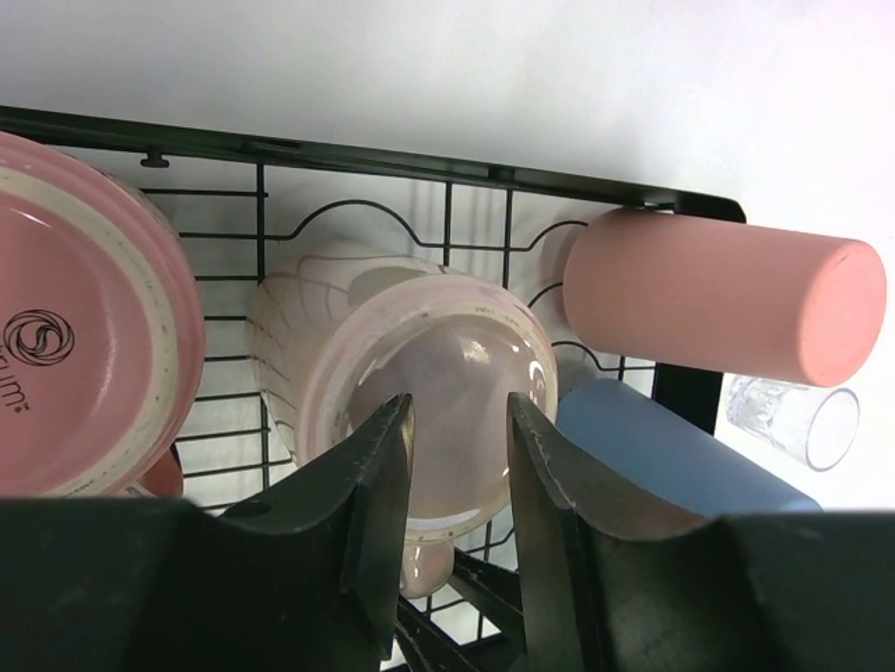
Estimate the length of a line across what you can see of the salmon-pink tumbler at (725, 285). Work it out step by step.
Physical size: about 6.7 cm
Edges: (713, 370), (734, 224)
Apparent size = sqrt((734 - 713)^2 + (370 - 224)^2) = 148 px
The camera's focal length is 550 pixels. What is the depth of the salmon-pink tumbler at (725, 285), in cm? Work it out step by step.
Distance from the camera = focal length * physical size / apparent size = 550 * 6.7 / 148 = 24.9 cm
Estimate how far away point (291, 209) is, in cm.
24.1
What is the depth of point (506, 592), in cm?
20.1
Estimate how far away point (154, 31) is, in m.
0.222
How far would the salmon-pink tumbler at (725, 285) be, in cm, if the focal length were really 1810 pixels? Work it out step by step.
Distance from the camera = focal length * physical size / apparent size = 1810 * 6.7 / 148 = 81.9 cm
